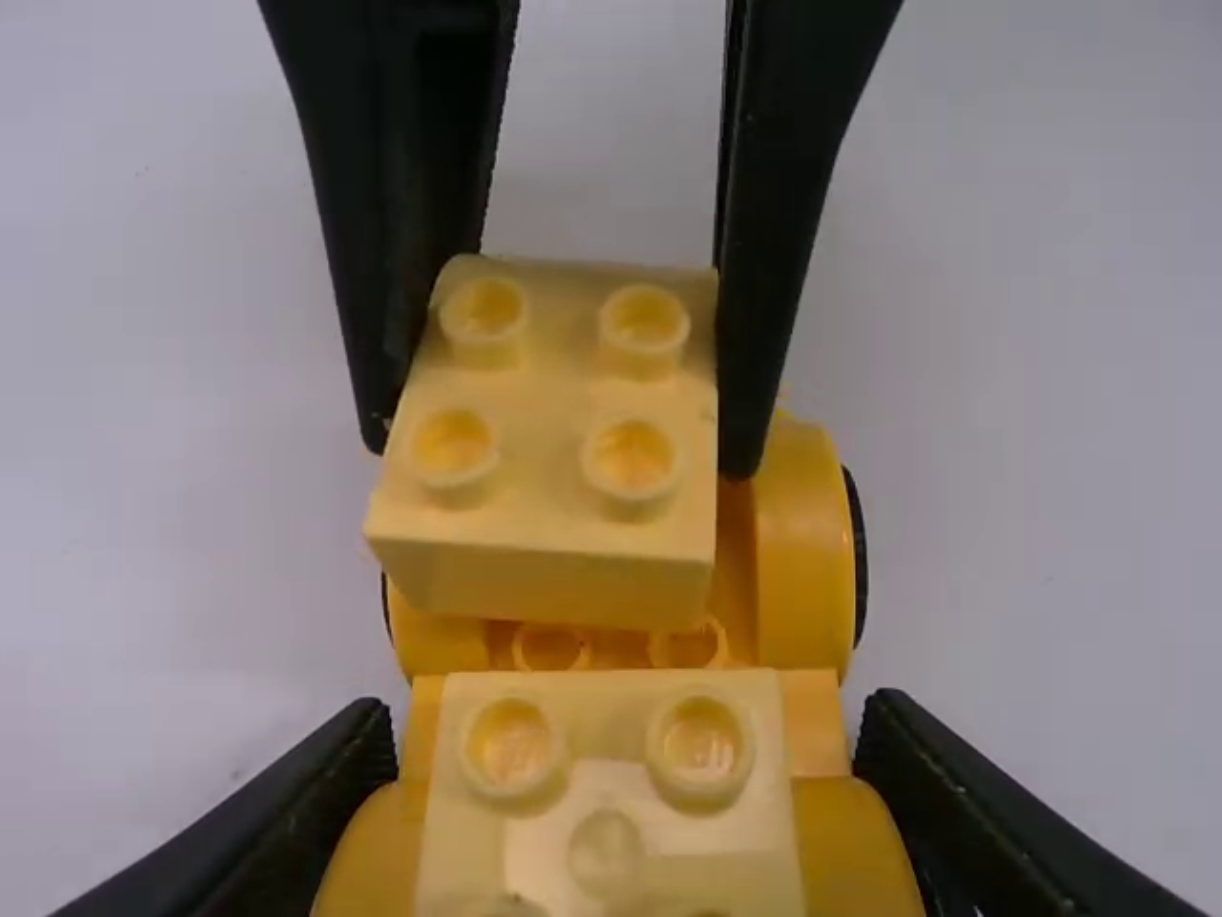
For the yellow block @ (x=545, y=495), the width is 0.031 m.
